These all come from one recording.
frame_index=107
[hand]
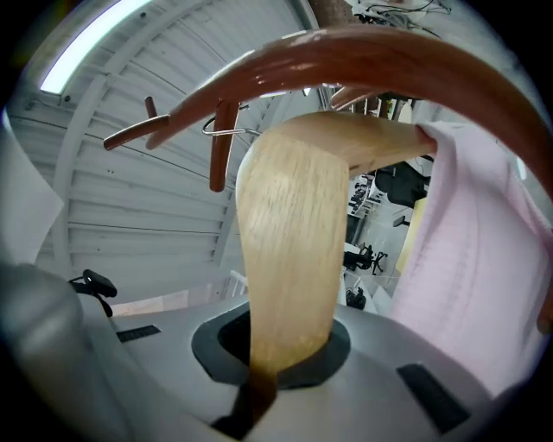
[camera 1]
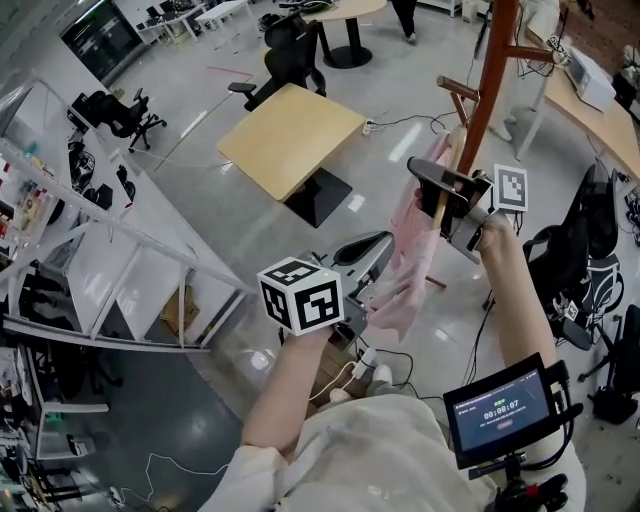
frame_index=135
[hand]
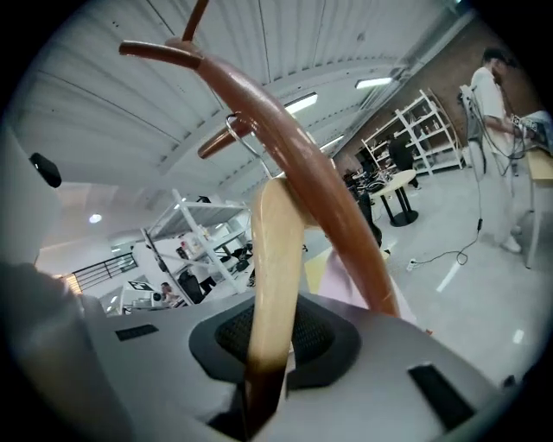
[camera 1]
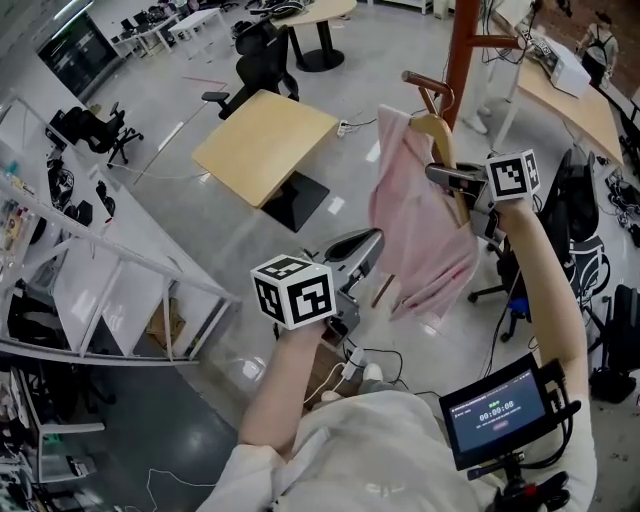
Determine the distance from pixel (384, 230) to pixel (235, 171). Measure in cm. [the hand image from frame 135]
They're about 360 cm apart.
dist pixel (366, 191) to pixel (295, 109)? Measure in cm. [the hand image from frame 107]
I'd say 389 cm.
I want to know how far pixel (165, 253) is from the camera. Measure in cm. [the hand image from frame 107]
Depth: 127 cm.
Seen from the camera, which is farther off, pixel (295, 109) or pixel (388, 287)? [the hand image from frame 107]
Looks like pixel (295, 109).
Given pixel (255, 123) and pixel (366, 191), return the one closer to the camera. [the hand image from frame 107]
Pixel (255, 123) is closer.
